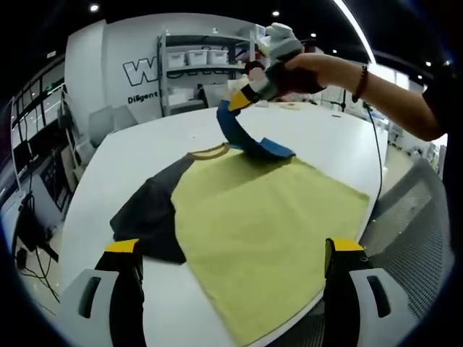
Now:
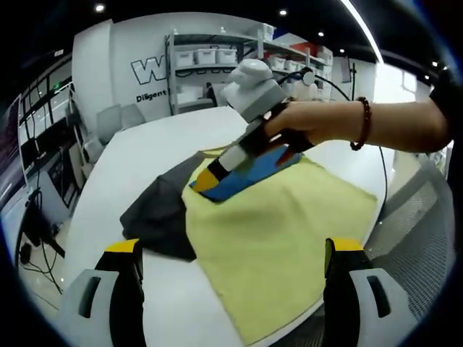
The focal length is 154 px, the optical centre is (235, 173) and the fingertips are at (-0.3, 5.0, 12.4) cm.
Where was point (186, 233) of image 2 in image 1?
[175, 236]
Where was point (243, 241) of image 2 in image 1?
[234, 242]
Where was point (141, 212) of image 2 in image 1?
[131, 216]
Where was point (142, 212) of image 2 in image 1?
[132, 216]
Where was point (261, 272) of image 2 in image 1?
[253, 274]
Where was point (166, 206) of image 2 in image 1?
[155, 209]
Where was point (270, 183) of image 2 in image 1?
[263, 184]
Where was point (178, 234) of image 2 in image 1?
[167, 237]
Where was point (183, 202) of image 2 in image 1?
[172, 205]
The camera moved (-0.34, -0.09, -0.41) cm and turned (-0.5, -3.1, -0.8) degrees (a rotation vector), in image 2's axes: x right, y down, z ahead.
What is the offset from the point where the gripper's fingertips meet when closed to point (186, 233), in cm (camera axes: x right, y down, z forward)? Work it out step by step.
In image 1: (175, 236)
Lens distortion: too large to triangulate
Depth ≈ 21.2 cm
Right of the camera ≈ -7.4 cm
Down from the camera ≈ 9.1 cm
Offset = (right, down, depth) - fingertips = (-7.4, 9.1, 21.2) - (-0.3, 5.0, 12.4) = (-7.1, 4.1, 8.8) cm
Is that point where the fingertips would close? no
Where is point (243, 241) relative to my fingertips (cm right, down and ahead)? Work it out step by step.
In image 1: (234, 242)
Lens distortion: small
Corrected for the turn = (234, 242) rotated by (0.5, 3.1, 0.8) degrees = (241, 240)
Parallax in x = 241 - 243 = -2 px, too small to triangulate
Depth ≈ 20.7 cm
Right of the camera ≈ 1.2 cm
Down from the camera ≈ 9.8 cm
Offset = (right, down, depth) - fingertips = (1.2, 9.8, 20.7) - (-0.3, 5.0, 12.4) = (1.5, 4.8, 8.3) cm
Is that point where the fingertips would close? no
